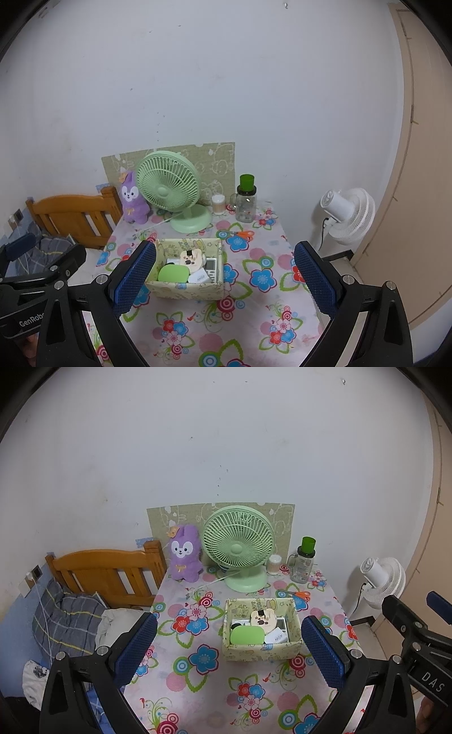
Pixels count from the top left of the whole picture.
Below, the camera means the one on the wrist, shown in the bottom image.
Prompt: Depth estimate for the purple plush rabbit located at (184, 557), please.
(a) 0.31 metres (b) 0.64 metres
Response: b

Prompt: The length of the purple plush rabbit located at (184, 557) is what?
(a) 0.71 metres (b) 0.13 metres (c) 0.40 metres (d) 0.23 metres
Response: d

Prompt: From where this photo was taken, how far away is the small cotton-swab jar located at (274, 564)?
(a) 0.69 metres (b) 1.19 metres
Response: a

